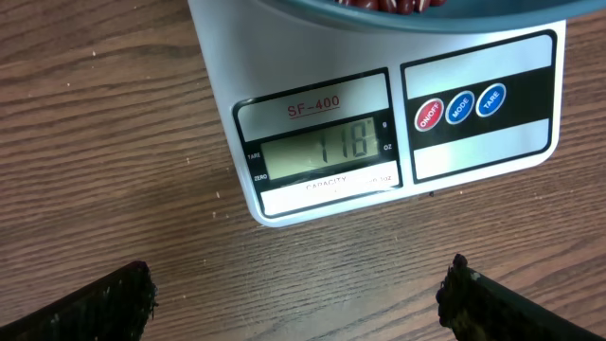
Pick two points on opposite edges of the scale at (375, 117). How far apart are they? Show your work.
Actual size ≈ 15.7 cm
Edge pixels: (219, 111), (558, 131)
Size in pixels = √((558 - 219)² + (131 - 111)²) = 340 px
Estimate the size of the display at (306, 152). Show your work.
Actual size ≈ 5.0 cm
Edge pixels: (266, 162), (375, 136)
Size in pixels = √((375 - 266)² + (162 - 136)²) = 112 px
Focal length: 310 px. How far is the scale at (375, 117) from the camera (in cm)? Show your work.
Depth = focal length · actual size / size in pixels = 310 · 15.7 / 340 = 14.3 cm
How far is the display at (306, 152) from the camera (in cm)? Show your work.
Depth = focal length · actual size / size in pixels = 310 · 5.0 / 112 = 13.8 cm
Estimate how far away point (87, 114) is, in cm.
14.9
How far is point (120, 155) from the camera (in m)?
0.153
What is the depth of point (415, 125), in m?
0.139
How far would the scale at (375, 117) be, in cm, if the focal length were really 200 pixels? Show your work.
Depth = focal length · actual size / size in pixels = 200 · 15.7 / 340 = 9.2 cm
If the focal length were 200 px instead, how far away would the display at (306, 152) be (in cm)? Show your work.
Depth = focal length · actual size / size in pixels = 200 · 5.0 / 112 = 8.9 cm
